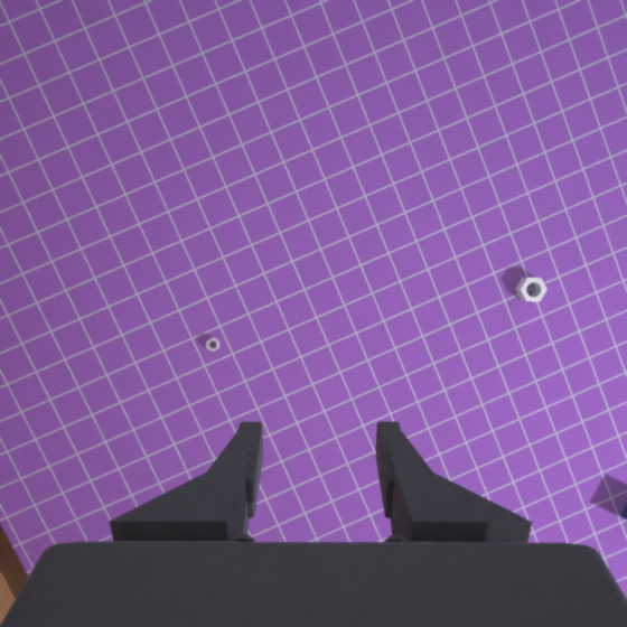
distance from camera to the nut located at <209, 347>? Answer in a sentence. In camera coordinates, the nut located at <209, 347> has a depth of 42 cm.
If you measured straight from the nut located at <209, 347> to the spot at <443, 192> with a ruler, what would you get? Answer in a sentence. As the crow flies, the nut located at <209, 347> to the spot at <443, 192> is 23 cm.
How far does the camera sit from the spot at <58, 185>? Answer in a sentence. Relative to the camera, the spot at <58, 185> sits at a depth of 41 cm.
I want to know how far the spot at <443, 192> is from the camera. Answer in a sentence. In camera coordinates, the spot at <443, 192> has a depth of 42 cm.
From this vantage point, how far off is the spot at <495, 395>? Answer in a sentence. The spot at <495, 395> has a depth from the camera of 44 cm.
